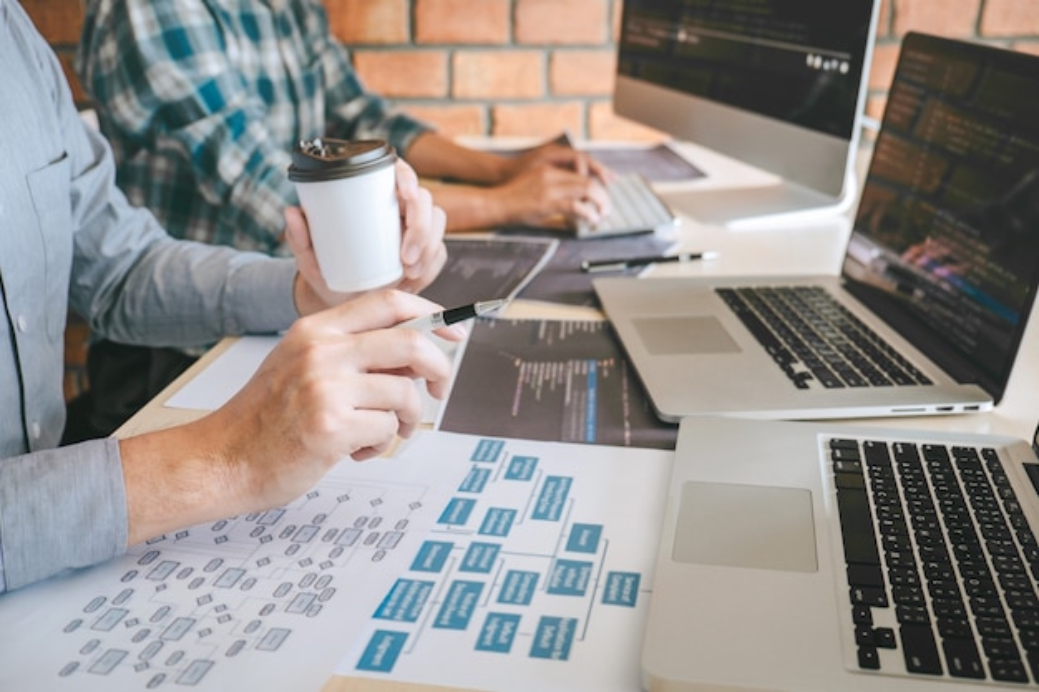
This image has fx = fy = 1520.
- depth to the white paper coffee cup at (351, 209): 1180 mm
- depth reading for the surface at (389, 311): 1041 mm
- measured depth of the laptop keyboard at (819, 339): 1249 mm
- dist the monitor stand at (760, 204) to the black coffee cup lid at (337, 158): 712 mm
